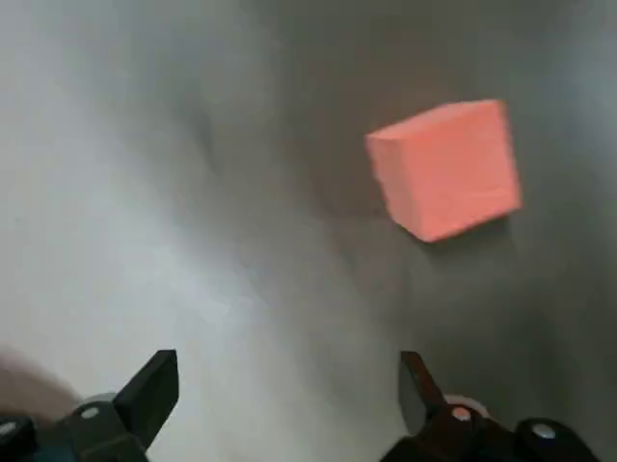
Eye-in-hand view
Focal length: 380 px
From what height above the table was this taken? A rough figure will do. Roughly 26 centimeters.
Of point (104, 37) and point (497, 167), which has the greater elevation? Point (497, 167).
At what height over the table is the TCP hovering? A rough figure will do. Roughly 12 centimeters.
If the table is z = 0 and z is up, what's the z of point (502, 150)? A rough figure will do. Roughly 6 centimeters.
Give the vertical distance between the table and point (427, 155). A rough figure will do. Roughly 6 centimeters.
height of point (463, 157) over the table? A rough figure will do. Roughly 6 centimeters.
